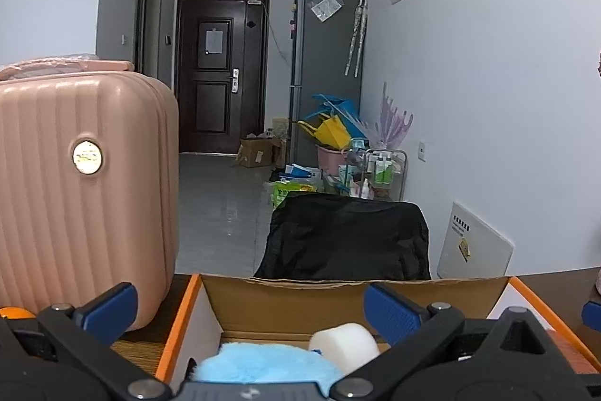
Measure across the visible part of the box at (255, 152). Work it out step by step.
True size ~ 40.2 cm
Edge pixels: (237, 152), (272, 152)
Size in the image = 272 - 237 = 35 px
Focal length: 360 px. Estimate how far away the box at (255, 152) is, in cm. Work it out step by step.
Depth = focal length * true size / size in the image = 360 * 40.2 / 35 = 413.5 cm
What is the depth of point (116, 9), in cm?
241.0
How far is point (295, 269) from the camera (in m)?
1.068
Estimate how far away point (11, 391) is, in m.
0.048
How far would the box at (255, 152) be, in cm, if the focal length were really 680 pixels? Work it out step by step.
Depth = focal length * true size / size in the image = 680 * 40.2 / 35 = 781.0 cm
